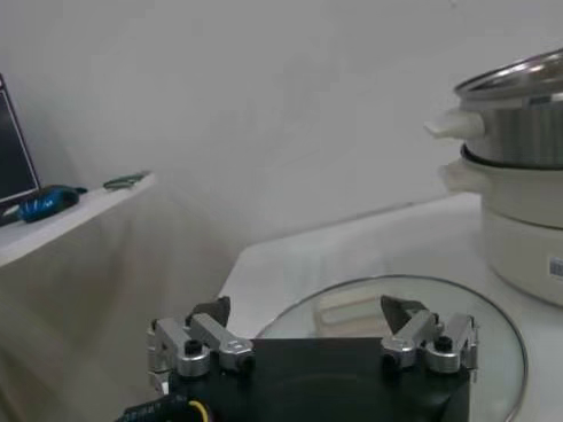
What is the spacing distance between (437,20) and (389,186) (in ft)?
0.971

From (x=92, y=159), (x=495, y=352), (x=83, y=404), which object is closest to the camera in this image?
(x=495, y=352)

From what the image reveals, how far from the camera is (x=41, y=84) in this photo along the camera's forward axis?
769 millimetres

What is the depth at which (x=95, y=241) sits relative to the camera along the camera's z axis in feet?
2.863

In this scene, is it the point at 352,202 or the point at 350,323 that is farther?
the point at 352,202

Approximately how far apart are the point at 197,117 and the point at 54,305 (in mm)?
625

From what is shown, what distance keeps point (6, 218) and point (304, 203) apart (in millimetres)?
511

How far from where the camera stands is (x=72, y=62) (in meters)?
0.745

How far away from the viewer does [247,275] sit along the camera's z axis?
65.6 cm

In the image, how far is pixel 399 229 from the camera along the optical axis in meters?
0.643

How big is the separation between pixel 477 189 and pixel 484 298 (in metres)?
0.120

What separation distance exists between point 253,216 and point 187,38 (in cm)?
36.1

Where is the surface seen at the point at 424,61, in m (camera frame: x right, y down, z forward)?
(0.249, -0.260, 0.650)

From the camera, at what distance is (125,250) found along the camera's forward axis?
0.868m

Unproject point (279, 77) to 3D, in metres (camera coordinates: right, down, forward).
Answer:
(-0.004, -0.245, 0.695)

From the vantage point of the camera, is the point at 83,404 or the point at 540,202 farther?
the point at 83,404

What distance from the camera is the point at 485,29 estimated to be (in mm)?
621

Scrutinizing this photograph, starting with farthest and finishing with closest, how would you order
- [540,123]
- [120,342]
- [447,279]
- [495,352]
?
[120,342] > [447,279] > [495,352] > [540,123]

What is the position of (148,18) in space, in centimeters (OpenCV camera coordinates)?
(-24.5, -35.4, 69.6)

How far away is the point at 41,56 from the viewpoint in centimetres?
75.0

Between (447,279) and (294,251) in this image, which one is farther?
(294,251)

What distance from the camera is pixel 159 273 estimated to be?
2.864 ft

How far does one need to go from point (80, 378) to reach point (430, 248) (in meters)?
0.984
